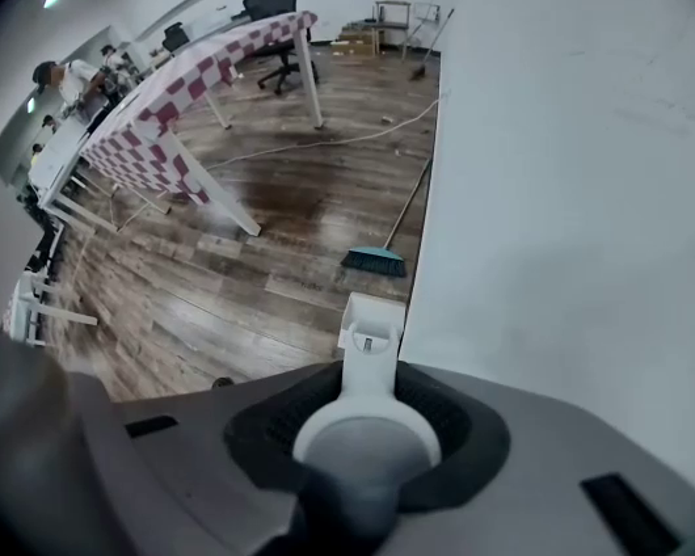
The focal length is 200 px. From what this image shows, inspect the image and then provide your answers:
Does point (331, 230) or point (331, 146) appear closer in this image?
point (331, 230)

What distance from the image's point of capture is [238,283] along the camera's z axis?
3.108 feet

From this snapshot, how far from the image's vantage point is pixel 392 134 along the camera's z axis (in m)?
1.107

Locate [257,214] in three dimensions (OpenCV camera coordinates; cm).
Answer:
(-50.6, -34.9, 104.4)

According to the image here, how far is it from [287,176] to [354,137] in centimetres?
51.3

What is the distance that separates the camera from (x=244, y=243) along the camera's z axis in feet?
3.292

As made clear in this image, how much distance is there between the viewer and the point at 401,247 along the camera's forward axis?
2.938 feet

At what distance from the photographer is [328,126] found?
119.1cm

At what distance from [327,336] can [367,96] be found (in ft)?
5.940

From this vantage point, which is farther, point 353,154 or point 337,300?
point 353,154

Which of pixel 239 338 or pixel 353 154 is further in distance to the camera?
pixel 353 154

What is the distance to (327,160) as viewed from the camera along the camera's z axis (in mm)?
1094

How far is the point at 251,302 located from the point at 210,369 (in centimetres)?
40.5

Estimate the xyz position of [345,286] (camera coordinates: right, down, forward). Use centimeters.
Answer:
(-0.9, 3.8, 87.9)

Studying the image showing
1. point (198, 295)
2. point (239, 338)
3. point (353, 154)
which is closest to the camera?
point (239, 338)

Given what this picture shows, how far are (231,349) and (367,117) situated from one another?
65.88 inches

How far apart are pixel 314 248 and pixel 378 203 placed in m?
0.399

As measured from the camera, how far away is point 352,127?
116.2 cm

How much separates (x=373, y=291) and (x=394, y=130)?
1105mm

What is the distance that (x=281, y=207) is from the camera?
1.036 m

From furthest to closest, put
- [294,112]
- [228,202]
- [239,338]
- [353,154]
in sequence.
[294,112]
[353,154]
[239,338]
[228,202]

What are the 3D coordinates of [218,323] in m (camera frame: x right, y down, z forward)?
(-0.644, 0.227, 0.907)

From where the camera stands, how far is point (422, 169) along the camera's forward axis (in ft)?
3.293
